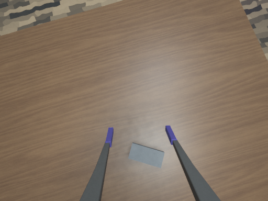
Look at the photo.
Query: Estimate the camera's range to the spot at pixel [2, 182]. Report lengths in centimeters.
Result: I'd say 35.9cm.
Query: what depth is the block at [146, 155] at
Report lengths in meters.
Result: Close to 0.341m.
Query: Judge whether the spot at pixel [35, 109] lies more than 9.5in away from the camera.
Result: yes
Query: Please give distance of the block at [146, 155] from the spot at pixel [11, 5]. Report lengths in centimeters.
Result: My estimate is 194.3cm.
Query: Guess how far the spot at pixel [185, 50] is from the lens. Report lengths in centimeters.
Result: Looks like 39.4cm.
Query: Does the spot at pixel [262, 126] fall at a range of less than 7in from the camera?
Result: no
